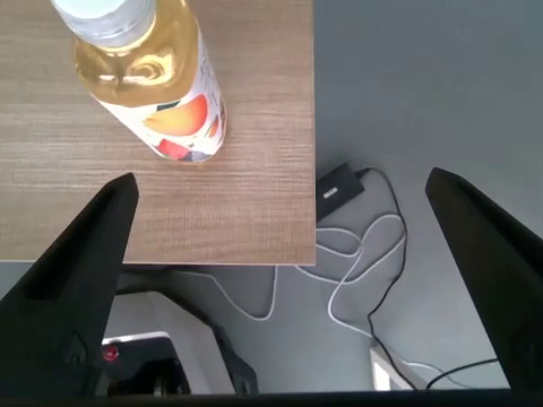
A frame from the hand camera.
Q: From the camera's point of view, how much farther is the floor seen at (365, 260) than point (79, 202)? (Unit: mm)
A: 778
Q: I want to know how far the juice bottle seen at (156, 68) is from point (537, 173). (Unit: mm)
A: 1242
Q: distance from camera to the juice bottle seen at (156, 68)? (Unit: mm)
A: 171
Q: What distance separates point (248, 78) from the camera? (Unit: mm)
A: 327
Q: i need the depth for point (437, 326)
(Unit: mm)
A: 1066
